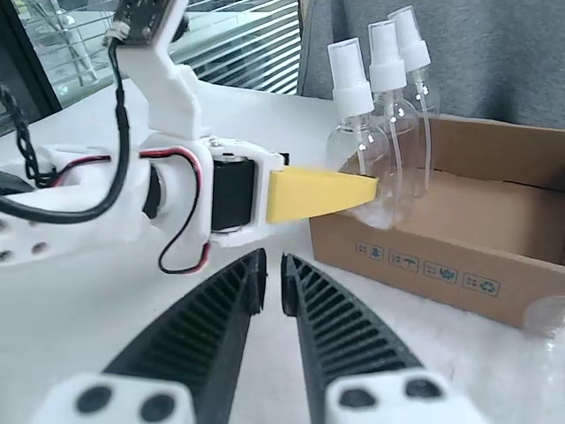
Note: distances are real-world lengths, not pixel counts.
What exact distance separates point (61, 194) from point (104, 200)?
1.3 cm

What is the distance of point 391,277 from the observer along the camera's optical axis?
0.259m

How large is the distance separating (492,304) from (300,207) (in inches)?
4.98

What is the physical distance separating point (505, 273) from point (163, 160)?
0.592 feet

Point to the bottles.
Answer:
[375,167]

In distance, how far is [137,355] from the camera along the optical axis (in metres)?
0.086

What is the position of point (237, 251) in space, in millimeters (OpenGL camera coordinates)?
(-44, -32, -323)

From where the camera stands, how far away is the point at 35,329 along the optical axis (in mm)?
273

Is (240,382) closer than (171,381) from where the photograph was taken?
No

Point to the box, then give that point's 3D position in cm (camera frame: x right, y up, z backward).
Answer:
(459, 256), at (9.3, -2.4, -22.0)

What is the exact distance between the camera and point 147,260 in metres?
0.324

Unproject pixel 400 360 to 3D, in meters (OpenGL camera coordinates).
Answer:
(0.024, -0.032, -0.086)

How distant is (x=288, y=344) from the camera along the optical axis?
0.245 meters

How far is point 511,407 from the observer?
0.661 ft

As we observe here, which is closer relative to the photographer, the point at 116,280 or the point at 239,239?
the point at 239,239

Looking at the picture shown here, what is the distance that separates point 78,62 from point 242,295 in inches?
28.44

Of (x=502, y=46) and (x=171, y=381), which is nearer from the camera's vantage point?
(x=171, y=381)

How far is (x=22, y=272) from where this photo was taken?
1.065 ft

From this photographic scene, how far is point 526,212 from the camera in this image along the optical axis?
317 mm
